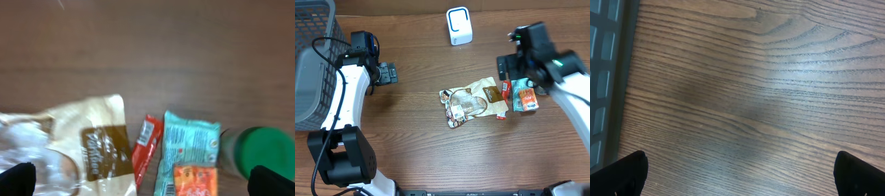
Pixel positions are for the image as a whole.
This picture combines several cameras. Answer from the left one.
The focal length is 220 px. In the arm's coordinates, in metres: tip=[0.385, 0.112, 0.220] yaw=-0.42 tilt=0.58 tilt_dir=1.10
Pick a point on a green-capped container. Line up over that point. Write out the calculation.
Green-capped container: at (262, 153)
Where the gripper would land: (139, 142)
Gap right in the image ≈ 0.134 m
Gap up in the image ≈ -0.007 m
Image right, in the arm's axes = (cos(yaw), sin(yaw)) = (cos(-0.42), sin(-0.42)) = (0.913, -0.408)
Image up, in the arm's axes = (-sin(yaw), cos(yaw)) = (0.408, 0.913)
Move = gap right × image right + gap up × image up = 0.134 × (0.913, -0.408) + (-0.007) × (0.408, 0.913) = (0.119, -0.061) m
Target = tip + move = (0.385, 0.112) + (0.119, -0.061) = (0.504, 0.051) m
Length of the move = √(0.119² + (-0.061)²) = 0.134 m
Lined up already (within 0.02 m)? 0.134 ≥ 0.02, so no
